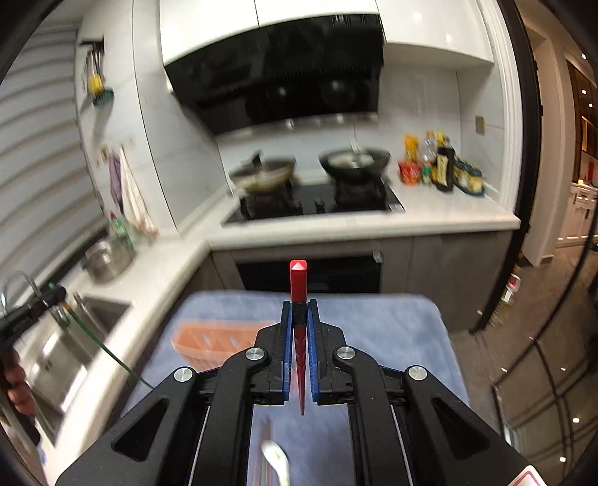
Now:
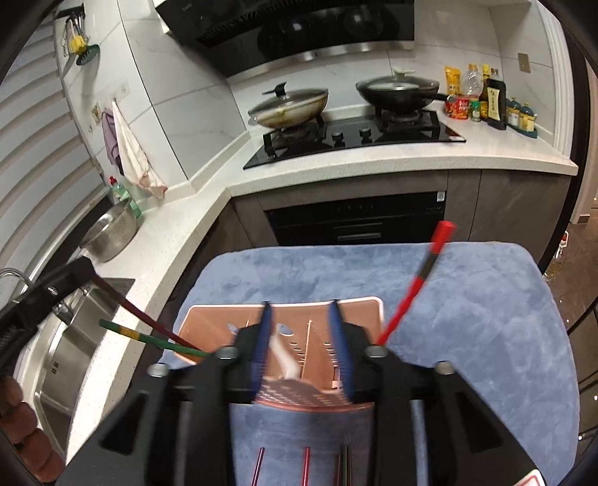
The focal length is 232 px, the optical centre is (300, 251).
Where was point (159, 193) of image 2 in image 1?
[152, 236]
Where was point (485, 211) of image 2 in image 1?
[419, 268]
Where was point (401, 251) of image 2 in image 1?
[323, 302]
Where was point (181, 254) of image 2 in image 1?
[169, 290]
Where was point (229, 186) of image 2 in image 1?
[209, 239]
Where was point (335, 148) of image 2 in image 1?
[295, 215]
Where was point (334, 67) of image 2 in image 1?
[307, 136]
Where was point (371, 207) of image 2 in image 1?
[319, 265]
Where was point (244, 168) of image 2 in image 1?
[222, 224]
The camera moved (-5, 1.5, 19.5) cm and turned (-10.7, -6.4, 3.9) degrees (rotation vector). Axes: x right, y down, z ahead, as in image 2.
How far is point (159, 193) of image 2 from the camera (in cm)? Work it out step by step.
Match in image 1: (152, 236)
Lens distortion: too large to triangulate
Depth by eye ≈ 72.5 cm
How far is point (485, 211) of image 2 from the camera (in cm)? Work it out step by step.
Match in image 1: (419, 268)
Lens distortion: too large to triangulate
Depth by eye ≈ 58.7 cm
